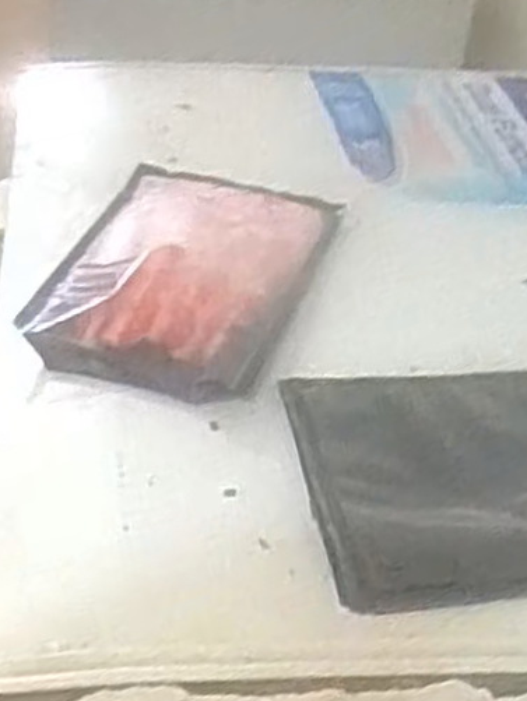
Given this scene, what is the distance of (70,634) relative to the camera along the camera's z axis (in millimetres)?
637

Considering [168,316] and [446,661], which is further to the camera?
[168,316]

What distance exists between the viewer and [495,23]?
162.3cm

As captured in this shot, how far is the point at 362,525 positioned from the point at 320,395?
122 millimetres

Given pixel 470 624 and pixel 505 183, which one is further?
pixel 505 183

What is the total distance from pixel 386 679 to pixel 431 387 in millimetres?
256

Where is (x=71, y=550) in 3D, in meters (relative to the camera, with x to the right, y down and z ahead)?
(-0.118, 0.123, 0.679)

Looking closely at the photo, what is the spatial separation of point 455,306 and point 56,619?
415mm

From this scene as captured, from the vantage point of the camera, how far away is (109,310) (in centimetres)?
83.2

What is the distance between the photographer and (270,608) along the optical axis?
2.166 feet

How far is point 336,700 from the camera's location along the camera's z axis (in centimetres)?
61.6

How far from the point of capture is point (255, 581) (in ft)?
2.22

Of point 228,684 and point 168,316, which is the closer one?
point 228,684

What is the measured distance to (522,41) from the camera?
1625mm

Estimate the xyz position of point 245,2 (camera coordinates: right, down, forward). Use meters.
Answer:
(-0.028, -0.538, 1.676)

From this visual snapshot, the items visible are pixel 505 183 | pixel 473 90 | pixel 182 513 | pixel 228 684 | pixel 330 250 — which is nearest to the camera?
pixel 228 684

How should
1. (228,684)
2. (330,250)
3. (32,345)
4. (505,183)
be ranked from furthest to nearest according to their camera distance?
(505,183), (330,250), (32,345), (228,684)

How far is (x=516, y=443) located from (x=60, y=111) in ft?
1.89

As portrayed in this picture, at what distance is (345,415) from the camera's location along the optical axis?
0.80 metres

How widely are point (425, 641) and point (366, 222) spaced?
0.43 metres

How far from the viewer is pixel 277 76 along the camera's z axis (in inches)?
47.54

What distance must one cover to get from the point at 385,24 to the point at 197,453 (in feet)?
3.66

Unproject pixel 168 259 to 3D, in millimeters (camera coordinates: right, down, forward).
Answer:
(-76, -73, 874)
